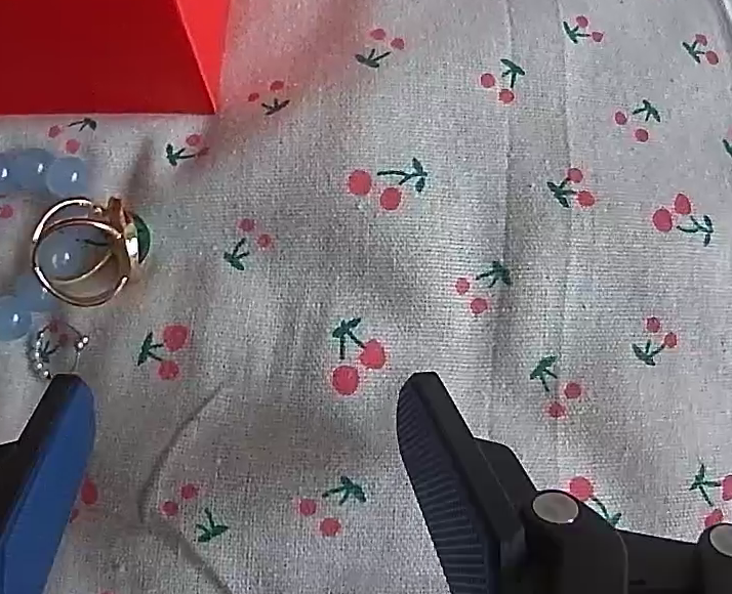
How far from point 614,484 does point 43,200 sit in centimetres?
16.4

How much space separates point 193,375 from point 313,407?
2.9cm

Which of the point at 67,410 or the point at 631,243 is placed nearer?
the point at 67,410

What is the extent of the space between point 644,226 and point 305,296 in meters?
0.088

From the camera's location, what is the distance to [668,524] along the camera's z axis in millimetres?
133

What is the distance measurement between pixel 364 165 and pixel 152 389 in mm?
74

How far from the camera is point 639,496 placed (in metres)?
0.136

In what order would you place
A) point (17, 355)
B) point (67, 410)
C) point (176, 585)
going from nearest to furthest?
point (67, 410) < point (176, 585) < point (17, 355)

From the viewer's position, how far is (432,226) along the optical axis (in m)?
0.150

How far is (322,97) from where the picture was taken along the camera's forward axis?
0.155 meters

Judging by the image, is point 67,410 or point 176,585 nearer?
point 67,410

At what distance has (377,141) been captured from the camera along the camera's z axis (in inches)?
6.02

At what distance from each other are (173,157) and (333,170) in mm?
43

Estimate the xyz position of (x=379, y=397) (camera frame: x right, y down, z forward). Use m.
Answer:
(0.003, 0.023, 0.142)

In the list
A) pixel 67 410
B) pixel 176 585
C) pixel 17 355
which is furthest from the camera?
pixel 17 355

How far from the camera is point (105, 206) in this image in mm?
155

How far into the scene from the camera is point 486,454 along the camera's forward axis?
0.095 metres

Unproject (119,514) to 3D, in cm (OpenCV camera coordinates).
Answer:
(-5.4, 5.2, 13.1)

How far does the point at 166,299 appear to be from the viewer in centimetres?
14.9

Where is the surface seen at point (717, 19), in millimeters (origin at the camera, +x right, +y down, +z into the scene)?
(116, -81, 164)

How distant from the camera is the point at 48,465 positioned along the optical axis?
85mm

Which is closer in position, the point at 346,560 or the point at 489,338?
the point at 346,560

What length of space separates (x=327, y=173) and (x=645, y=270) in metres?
0.085
